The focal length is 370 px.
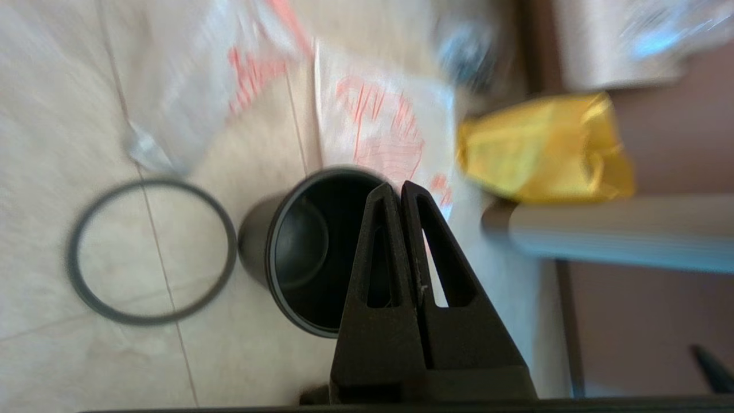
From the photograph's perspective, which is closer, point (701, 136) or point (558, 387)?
point (701, 136)

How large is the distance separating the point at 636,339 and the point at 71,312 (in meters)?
1.32

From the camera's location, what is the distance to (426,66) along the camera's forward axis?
3.063 ft

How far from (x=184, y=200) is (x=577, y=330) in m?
1.20

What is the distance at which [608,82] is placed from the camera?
677mm

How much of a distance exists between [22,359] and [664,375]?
1406 mm

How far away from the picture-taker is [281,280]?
720mm

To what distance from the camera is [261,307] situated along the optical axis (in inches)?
28.28

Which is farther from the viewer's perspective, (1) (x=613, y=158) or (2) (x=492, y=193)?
(2) (x=492, y=193)

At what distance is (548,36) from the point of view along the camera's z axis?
3.361ft

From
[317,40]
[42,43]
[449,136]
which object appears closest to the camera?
[42,43]

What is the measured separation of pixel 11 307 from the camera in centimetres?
51.3

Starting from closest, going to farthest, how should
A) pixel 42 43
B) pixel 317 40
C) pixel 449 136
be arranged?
1. pixel 42 43
2. pixel 317 40
3. pixel 449 136

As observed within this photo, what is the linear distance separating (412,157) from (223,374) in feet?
1.83

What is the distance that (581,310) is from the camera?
116.4 cm

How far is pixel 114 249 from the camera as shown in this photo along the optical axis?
0.59 meters

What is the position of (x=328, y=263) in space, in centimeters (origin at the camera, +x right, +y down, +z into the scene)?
(-8.0, 10.8, 75.2)

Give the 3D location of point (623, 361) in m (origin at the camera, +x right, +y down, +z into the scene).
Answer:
(0.752, 0.449, 1.094)

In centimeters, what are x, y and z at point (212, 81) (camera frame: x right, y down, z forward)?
(-21.3, -17.4, 50.7)

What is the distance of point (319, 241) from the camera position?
0.77 m

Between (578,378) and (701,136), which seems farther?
(578,378)

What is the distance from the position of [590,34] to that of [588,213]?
0.37 metres

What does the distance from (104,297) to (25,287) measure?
9.4 centimetres
